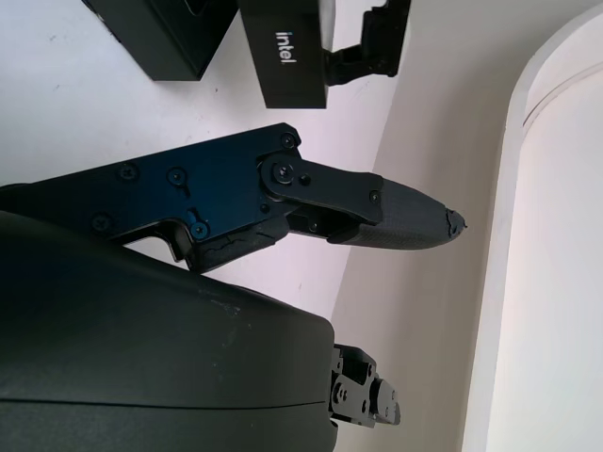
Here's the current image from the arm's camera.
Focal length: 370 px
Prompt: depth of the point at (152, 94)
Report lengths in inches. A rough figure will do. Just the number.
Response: 9

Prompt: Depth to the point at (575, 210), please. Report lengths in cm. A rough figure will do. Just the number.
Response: 73

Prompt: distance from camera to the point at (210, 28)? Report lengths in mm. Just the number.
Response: 205

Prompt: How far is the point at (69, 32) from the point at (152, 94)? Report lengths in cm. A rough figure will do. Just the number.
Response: 5

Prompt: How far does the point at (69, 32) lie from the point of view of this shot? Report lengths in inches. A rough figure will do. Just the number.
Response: 7

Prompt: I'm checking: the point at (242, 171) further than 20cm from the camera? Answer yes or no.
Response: no

